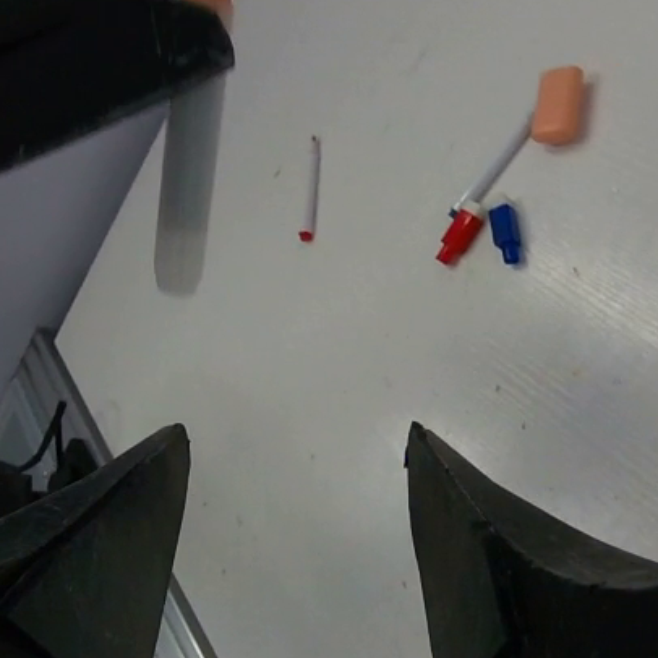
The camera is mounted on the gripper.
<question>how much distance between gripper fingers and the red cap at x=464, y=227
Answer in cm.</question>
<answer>approximately 26.9 centimetres</answer>
